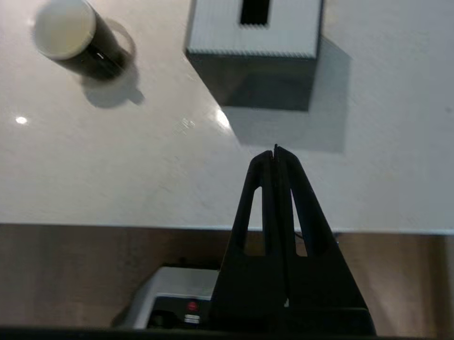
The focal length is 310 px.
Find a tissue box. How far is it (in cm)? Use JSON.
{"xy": [253, 37], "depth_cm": 29.4}
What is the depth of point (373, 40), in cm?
43.6
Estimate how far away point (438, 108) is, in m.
0.410
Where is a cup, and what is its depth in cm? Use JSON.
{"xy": [74, 39], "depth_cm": 39.3}
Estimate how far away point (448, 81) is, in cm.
41.3
